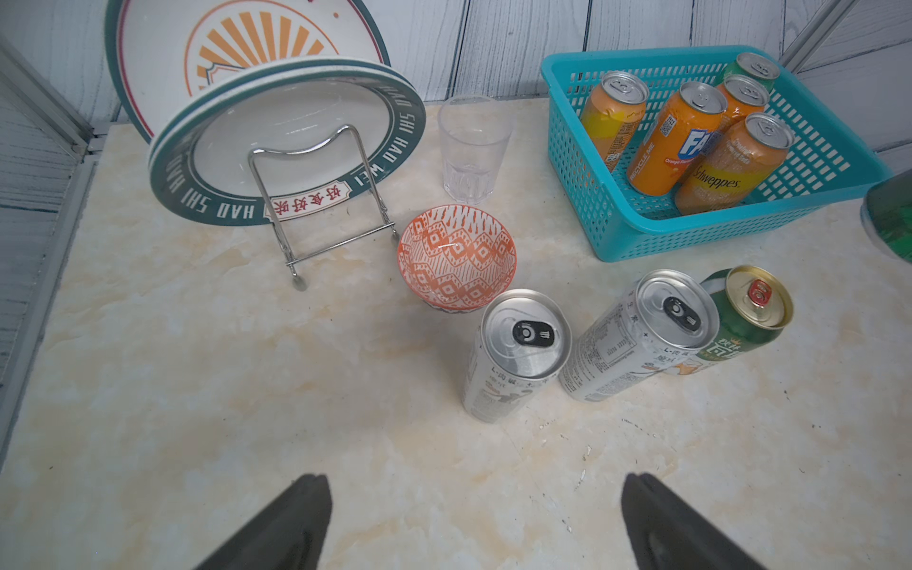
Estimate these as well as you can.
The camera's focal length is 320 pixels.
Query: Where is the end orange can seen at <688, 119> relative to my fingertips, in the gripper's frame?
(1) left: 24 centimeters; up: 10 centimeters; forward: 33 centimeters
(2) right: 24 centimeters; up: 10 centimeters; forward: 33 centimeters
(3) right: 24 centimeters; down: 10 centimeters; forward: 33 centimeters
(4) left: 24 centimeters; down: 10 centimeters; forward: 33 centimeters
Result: (2) right: 24 centimeters; up: 10 centimeters; forward: 33 centimeters
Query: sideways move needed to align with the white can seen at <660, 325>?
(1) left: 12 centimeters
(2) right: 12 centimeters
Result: (2) right: 12 centimeters
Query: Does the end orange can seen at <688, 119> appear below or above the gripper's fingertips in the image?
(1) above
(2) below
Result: (1) above
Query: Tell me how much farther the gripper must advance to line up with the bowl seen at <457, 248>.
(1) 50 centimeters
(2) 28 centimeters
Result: (2) 28 centimeters
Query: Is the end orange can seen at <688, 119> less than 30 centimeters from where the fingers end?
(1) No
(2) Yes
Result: (1) No
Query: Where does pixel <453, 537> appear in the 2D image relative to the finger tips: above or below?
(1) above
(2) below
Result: (2) below
